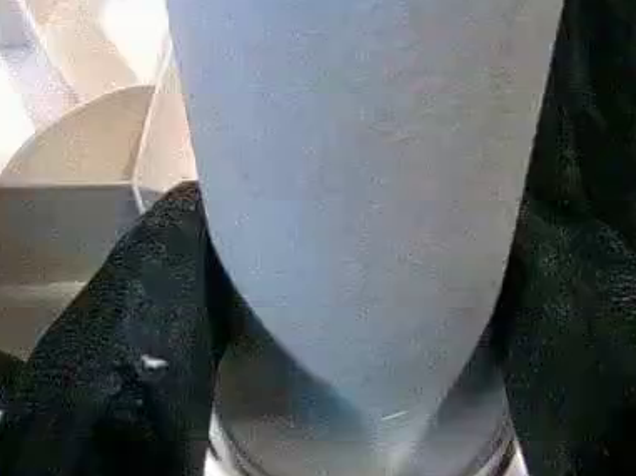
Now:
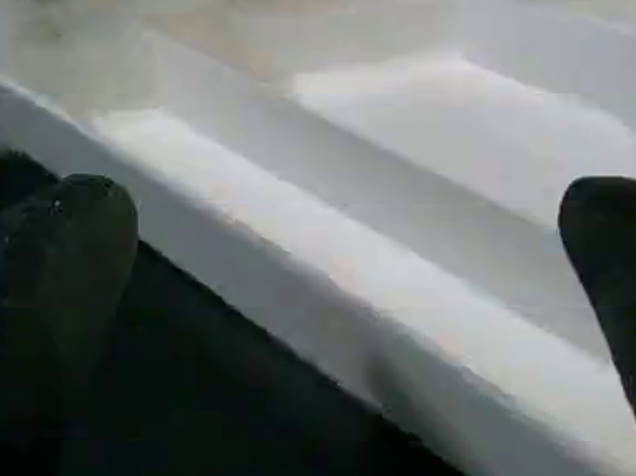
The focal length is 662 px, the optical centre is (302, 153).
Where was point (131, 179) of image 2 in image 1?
out of view
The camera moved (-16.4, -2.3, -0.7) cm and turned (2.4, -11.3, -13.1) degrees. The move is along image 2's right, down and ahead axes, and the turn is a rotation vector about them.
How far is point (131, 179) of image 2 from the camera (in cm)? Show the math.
Same point in image 1: out of view, so can't triangulate
Depth by eye: about 20.1 cm
